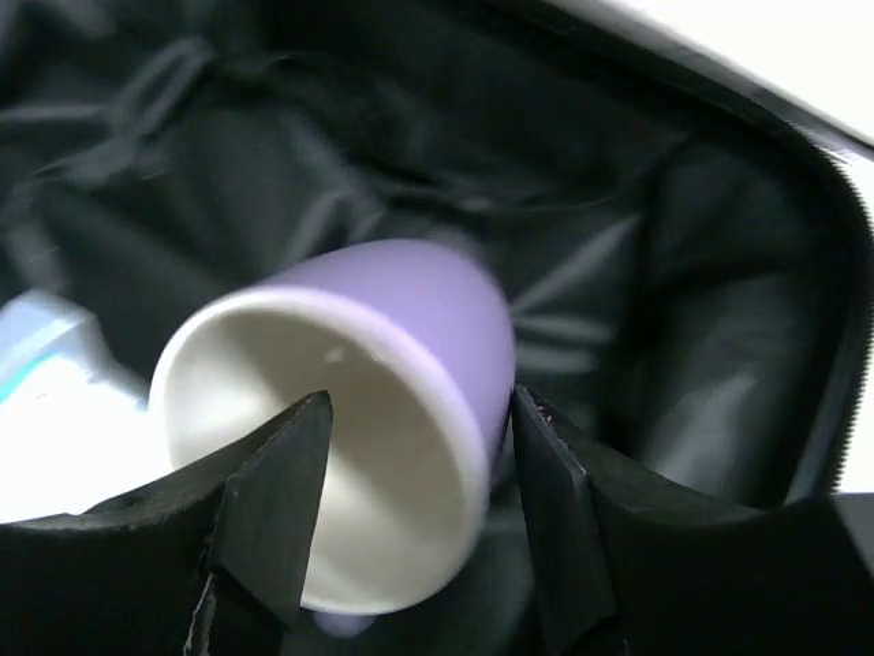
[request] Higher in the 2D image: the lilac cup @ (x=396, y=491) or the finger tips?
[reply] The finger tips.
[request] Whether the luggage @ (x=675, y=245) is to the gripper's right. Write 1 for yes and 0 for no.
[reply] 1
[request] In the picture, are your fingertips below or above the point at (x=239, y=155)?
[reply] Below.
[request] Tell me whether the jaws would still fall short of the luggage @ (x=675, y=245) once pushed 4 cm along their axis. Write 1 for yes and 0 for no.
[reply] 1
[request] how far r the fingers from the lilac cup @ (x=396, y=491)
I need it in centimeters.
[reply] ~3.2 cm.
